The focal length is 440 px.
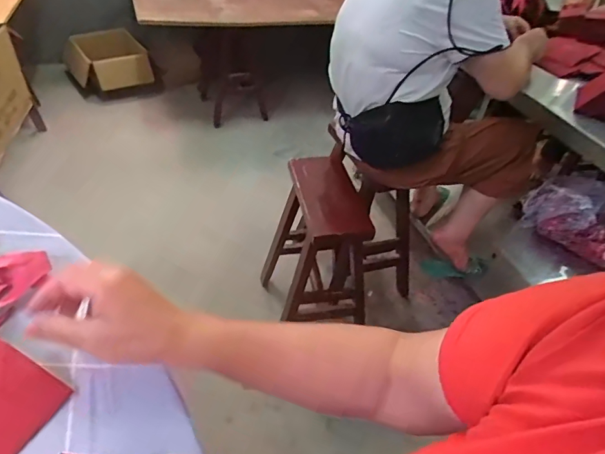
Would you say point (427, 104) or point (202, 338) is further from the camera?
point (427, 104)

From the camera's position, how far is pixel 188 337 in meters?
0.367

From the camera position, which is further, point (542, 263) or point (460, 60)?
point (542, 263)

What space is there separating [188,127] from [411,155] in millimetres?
1977

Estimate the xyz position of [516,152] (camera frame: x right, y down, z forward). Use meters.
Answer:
(0.580, -0.202, 1.201)

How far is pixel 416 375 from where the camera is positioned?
1.233 feet

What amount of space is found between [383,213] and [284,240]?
2.118 feet

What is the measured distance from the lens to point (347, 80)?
3.520ft

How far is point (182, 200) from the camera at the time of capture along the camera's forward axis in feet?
5.709

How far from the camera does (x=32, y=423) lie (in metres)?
0.348

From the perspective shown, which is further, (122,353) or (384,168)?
(384,168)

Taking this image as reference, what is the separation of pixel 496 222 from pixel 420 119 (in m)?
0.816

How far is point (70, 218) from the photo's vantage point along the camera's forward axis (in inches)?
64.80

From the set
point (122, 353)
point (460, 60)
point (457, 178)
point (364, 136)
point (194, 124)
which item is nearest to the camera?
point (122, 353)

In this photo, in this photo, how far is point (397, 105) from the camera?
3.404 feet

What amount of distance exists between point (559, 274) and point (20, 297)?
1814 millimetres

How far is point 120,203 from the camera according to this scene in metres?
1.650

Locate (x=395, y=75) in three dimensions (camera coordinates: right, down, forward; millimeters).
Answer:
(206, -339, 987)

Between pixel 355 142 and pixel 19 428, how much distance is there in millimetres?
931

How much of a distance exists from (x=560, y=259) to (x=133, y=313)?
1.744m

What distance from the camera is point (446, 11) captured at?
3.003 feet

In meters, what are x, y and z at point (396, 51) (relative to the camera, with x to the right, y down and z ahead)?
(0.215, -0.400, 1.007)

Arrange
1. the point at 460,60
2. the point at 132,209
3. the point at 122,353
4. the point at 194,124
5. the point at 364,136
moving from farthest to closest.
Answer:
the point at 194,124
the point at 132,209
the point at 364,136
the point at 460,60
the point at 122,353
